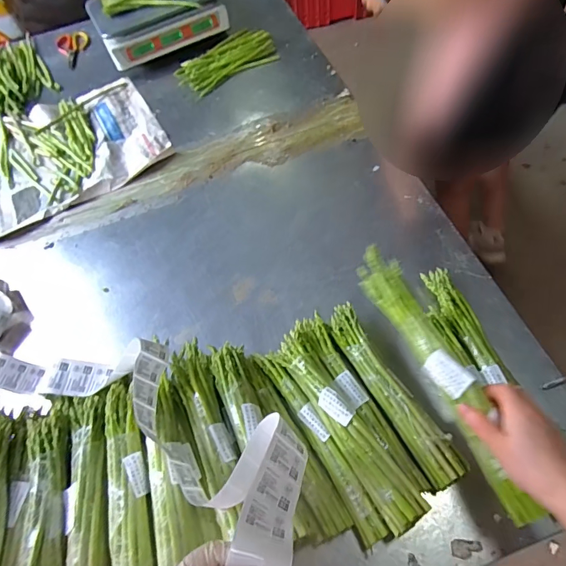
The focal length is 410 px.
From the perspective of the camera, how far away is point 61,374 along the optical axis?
59.1 centimetres

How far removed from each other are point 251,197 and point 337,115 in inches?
10.64

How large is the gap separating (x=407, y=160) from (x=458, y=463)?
28.07 inches

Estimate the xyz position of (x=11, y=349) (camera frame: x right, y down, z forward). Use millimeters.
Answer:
(-460, 113, 719)

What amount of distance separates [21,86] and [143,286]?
73.1cm

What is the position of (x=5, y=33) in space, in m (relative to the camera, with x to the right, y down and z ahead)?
(-1.006, -0.909, 1.519)

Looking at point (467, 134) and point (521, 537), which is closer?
point (521, 537)

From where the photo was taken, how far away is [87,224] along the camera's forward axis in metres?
0.81

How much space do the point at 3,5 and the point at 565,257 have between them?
2.21 m

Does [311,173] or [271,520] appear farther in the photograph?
[311,173]

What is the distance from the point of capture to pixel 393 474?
1.490ft

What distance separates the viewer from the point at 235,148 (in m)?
0.86

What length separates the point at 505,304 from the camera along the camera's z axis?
607mm

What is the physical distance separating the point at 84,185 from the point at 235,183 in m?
0.32

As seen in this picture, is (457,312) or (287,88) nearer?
(457,312)

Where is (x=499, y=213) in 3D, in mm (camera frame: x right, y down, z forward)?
(699, -226, 1284)

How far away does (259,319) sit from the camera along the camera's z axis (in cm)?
66.1

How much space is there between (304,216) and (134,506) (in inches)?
20.06

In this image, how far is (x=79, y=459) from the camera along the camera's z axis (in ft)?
1.72

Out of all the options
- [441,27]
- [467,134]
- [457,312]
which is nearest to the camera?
[457,312]

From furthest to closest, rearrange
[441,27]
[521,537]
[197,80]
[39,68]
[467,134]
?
[39,68], [197,80], [467,134], [441,27], [521,537]

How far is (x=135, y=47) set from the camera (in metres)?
1.01

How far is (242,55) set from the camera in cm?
100.5
